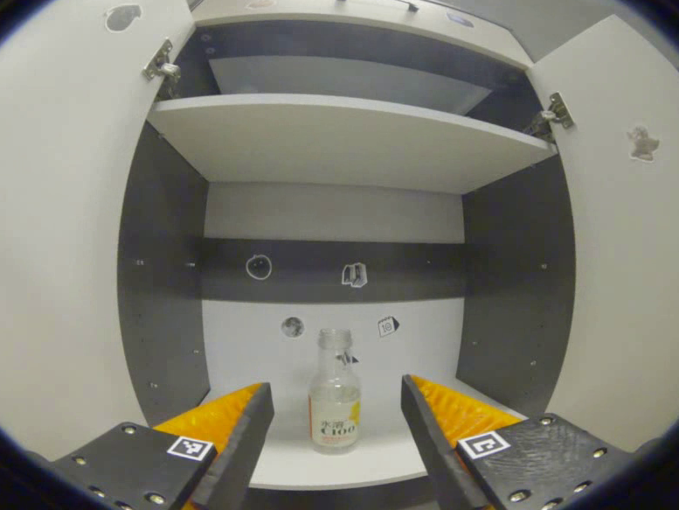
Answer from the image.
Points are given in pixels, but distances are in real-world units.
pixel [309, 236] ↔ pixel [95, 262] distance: 367 mm
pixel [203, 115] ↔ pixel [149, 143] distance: 71 mm
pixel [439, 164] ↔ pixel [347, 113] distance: 199 mm
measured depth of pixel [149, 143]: 233 mm
